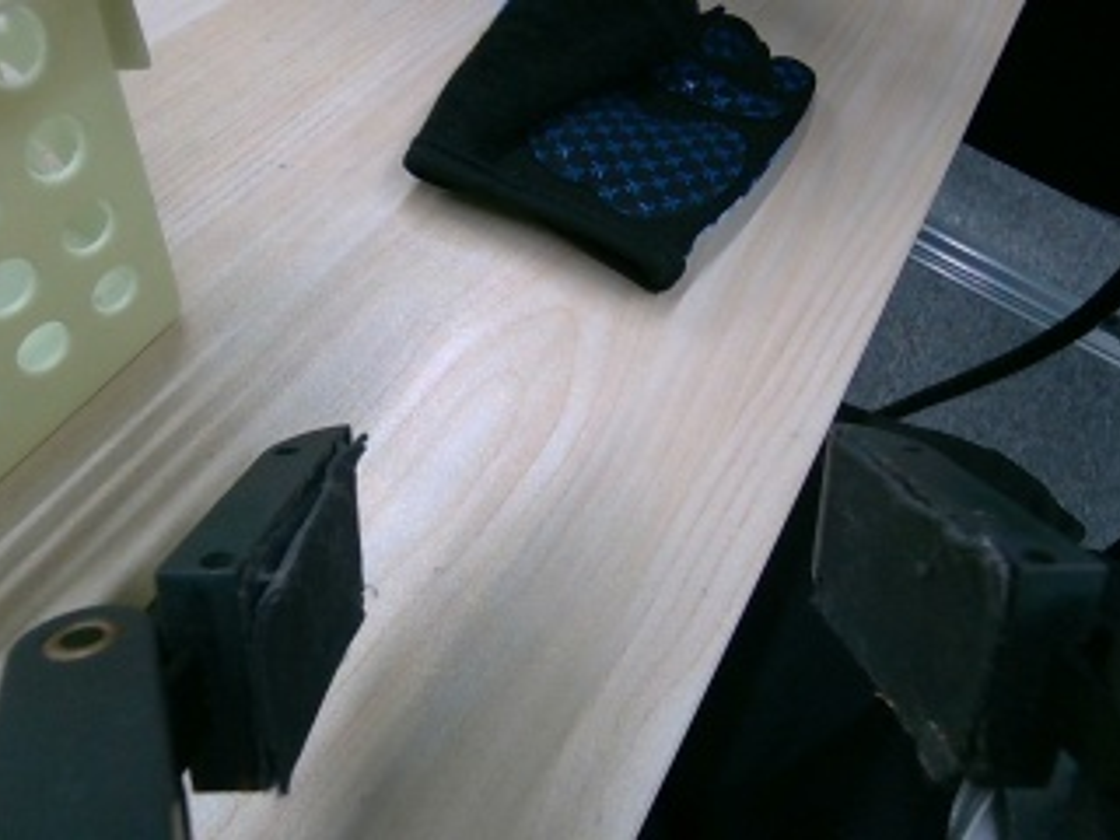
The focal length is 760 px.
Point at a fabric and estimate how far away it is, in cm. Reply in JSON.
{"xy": [621, 106], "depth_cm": 19.8}
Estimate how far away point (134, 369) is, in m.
0.147
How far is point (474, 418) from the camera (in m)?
0.155
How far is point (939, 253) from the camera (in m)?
1.222
